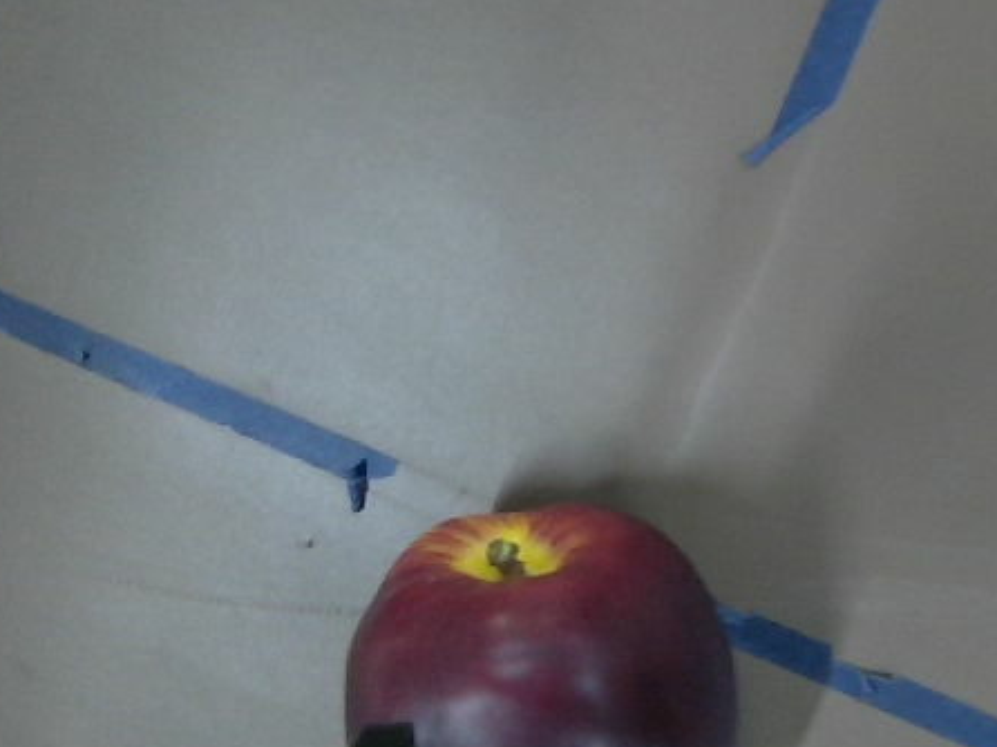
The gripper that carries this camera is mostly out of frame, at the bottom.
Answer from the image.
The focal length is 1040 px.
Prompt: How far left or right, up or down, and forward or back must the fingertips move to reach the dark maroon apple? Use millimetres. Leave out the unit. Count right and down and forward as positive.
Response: -30, -5, +25

